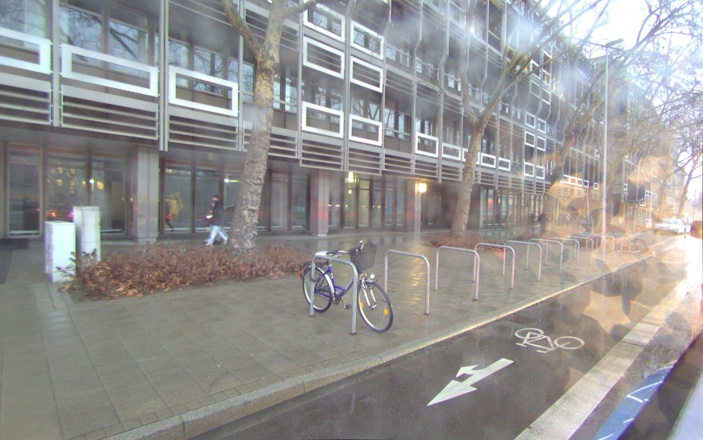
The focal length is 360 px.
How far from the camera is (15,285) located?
593 centimetres

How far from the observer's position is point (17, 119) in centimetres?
863

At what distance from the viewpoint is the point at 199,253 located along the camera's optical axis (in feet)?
26.9

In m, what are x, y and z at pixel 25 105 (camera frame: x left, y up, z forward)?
(8.45, 2.80, 9.56)

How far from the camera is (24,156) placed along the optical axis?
1199 centimetres

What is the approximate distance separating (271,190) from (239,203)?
9.80 metres

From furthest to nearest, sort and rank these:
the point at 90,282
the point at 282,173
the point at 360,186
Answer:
the point at 360,186
the point at 282,173
the point at 90,282

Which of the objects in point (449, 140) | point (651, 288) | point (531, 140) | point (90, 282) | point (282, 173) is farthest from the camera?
point (531, 140)

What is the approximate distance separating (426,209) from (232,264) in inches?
875

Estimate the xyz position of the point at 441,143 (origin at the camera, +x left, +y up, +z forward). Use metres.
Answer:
(-5.47, 3.99, 20.93)

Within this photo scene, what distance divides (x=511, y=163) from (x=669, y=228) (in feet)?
58.8

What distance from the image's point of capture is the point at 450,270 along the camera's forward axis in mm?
9218

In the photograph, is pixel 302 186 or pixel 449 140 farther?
pixel 449 140

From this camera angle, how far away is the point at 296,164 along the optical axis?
1637cm

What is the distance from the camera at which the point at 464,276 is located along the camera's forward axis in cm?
845

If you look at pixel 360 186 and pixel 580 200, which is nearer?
pixel 360 186

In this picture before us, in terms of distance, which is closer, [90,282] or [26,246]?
[90,282]

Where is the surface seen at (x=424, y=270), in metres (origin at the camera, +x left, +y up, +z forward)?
(-1.92, -1.30, 8.94)

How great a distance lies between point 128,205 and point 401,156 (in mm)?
13165

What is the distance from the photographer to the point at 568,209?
4163cm

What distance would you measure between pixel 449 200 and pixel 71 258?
26080mm

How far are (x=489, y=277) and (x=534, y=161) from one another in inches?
1171

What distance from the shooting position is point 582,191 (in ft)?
135
